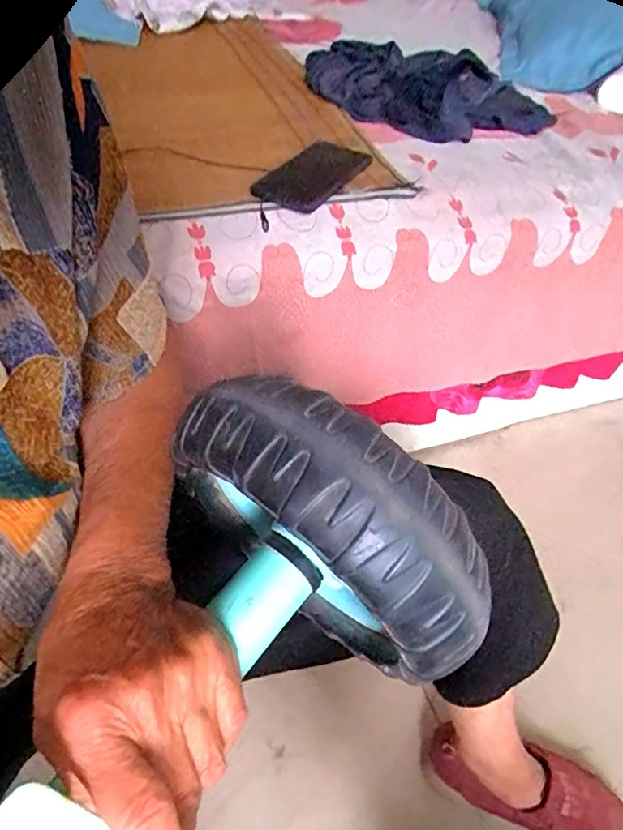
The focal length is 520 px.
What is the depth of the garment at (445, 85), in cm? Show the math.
Edges: (305, 81), (543, 106)
Real span ≈ 37.7 cm
Span in the image = √((543 - 305)² + (106 - 81)²) = 239 px
Depth = focal length · real span / span in the image = 520 · 37.7 / 239 = 82.0 cm
